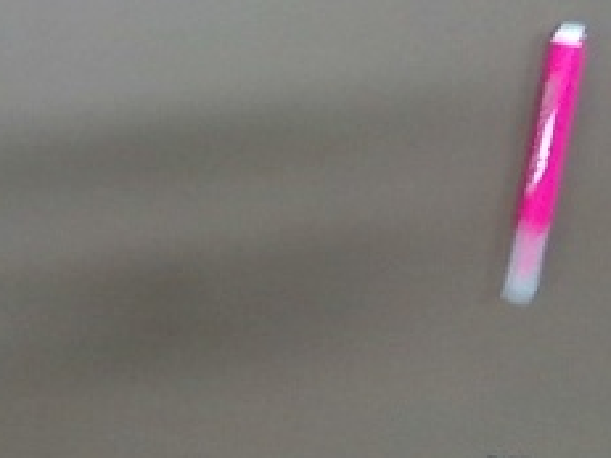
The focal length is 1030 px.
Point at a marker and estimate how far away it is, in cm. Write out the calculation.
Pixel: (538, 202)
Edge pixels: (519, 304), (571, 22)
Apparent span = sqrt((571 - 519)^2 + (304 - 22)^2) = 287 px
Real span: about 13.9 cm
Distance = focal length * real span / apparent span = 1030 * 13.9 / 287 = 49.9 cm
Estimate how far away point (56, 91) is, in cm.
46.7
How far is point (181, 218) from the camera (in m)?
0.482
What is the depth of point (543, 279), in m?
0.503
